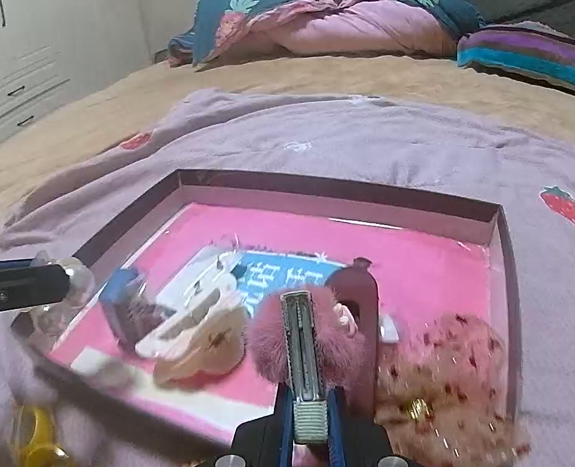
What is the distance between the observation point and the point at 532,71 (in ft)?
2.726

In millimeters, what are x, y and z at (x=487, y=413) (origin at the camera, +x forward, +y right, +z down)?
(130, 85, 73)

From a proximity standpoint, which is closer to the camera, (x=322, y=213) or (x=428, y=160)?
(x=322, y=213)

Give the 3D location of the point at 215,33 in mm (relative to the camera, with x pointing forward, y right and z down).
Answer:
(1195, -260, -720)

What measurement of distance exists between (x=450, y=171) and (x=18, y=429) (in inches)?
17.75

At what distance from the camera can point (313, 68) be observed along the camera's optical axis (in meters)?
0.989

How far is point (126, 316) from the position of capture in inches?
8.39

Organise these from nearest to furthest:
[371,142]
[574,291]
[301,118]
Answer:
[574,291]
[371,142]
[301,118]

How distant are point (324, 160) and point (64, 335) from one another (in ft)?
1.032

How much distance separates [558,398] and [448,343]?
0.282 ft

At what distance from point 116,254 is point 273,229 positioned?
138 mm

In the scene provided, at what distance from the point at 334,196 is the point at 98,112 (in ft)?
3.092

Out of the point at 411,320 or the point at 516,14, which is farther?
the point at 516,14

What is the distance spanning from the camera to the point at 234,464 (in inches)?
2.71

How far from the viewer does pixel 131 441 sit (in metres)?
0.173

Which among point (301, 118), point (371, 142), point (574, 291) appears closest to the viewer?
point (574, 291)

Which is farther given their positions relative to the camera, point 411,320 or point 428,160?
point 428,160

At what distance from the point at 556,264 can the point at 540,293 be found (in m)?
0.044

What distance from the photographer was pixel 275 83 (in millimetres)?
860

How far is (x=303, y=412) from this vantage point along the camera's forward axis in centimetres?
9.8

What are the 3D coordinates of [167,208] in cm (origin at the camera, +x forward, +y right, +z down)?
(36.0, -11.7, -2.7)

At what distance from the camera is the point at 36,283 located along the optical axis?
0.465 feet

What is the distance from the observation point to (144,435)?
175mm
